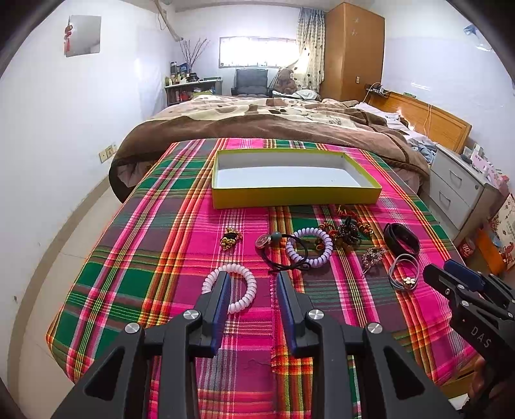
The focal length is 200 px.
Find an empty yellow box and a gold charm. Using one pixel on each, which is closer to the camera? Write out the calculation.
Empty yellow box: at (296, 195), depth ≈ 27.4 cm
Gold charm: at (230, 240), depth ≈ 22.2 cm
Comparison: 22.2 < 27.4
Answer: gold charm
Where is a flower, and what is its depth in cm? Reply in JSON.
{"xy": [404, 274], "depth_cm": 19.5}
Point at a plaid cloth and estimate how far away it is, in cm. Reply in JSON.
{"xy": [154, 258], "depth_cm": 20.8}
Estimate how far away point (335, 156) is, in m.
0.394
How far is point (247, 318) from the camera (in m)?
0.164
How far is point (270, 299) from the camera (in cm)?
17.9
